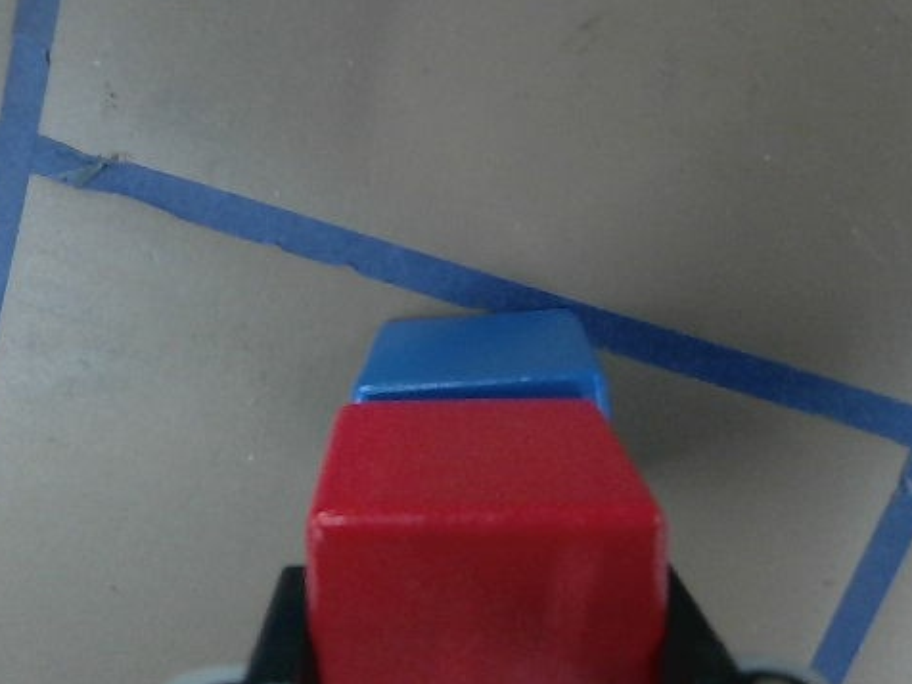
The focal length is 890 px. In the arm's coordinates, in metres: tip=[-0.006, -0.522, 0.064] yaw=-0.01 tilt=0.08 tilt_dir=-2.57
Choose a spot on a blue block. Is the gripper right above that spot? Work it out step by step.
Blue block: at (533, 353)
Spot straight below the gripper: (473, 612)
Offset right in the picture ≈ 0.014 m
Offset up in the picture ≈ 0.041 m
Picture right, in the arm's axes = (cos(yaw), sin(yaw)) = (cos(-0.01), sin(-0.01)) = (1.000, -0.010)
Picture up, in the arm's axes = (-sin(yaw), cos(yaw)) = (0.010, 1.000)
Move = offset right × picture right + offset up × picture up = 0.014 × (1.000, -0.010) + 0.041 × (0.010, 1.000) = (0.014, 0.041) m
Target = tip + move = (-0.006, -0.522) + (0.014, 0.041) = (0.008, -0.481) m
Distance to move = √(0.014² + 0.041²) = 0.043 m
Lined up (within 0.02 m)? 0.043 ≥ 0.02, so no
